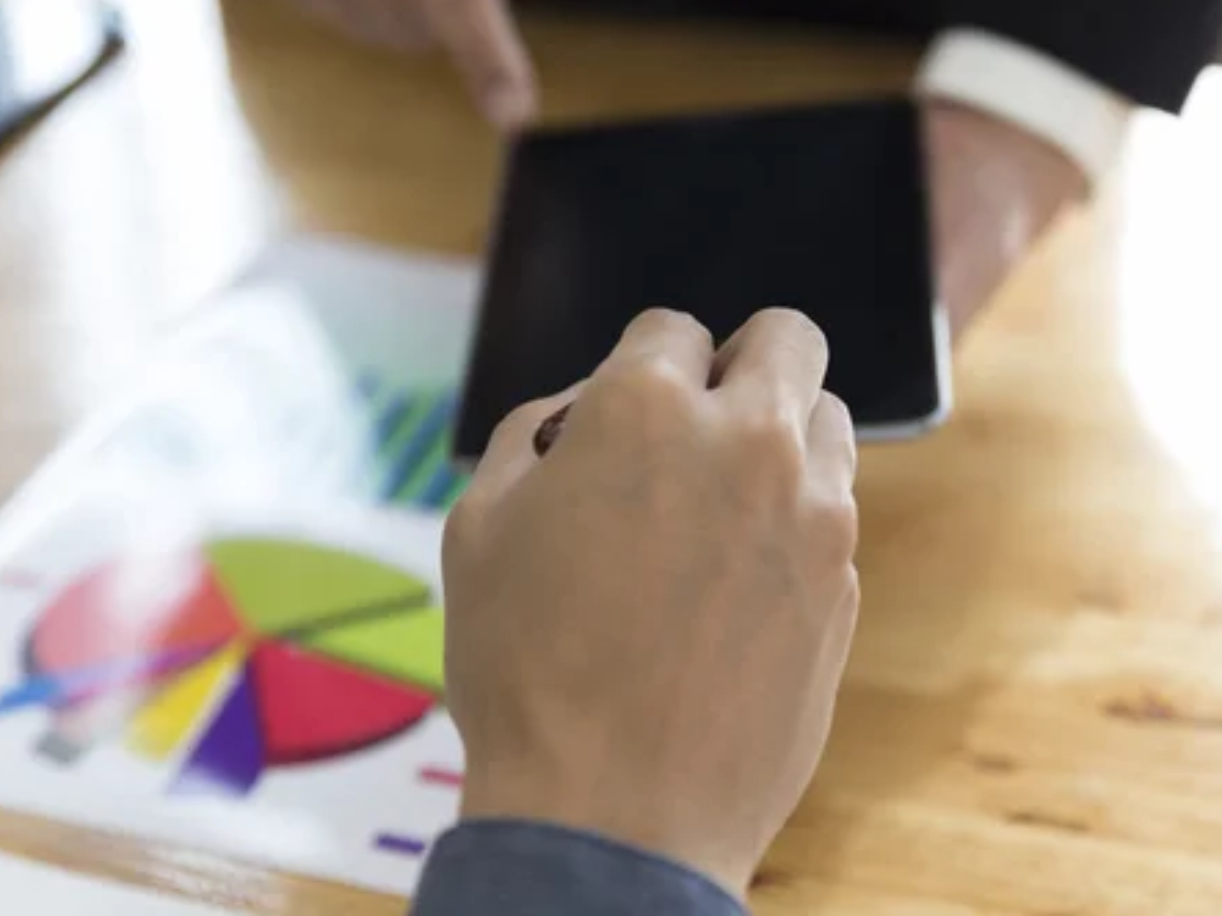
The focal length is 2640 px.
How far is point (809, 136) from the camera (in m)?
0.906
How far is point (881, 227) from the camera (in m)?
0.860
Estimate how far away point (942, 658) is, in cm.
77.9
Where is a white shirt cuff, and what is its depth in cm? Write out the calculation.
Location: (1030, 95)
Edges: (930, 48), (1124, 142)
Apparent span = √((1124 - 930)² + (142 - 48)²) = 216 px
Actual span ≈ 7.5 cm
Depth = focal length · actual span / apparent span = 2640 · 7.5 / 216 = 91.7 cm
